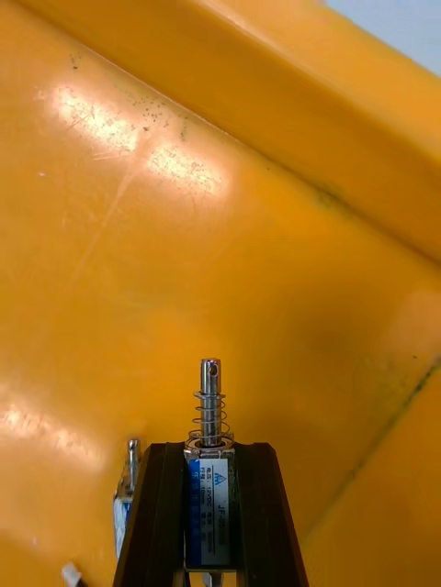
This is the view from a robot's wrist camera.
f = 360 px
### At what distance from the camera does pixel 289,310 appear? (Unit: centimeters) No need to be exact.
16

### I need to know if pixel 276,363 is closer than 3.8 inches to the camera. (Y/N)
N

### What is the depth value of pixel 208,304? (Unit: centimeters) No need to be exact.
16

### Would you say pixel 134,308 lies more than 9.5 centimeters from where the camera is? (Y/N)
Y

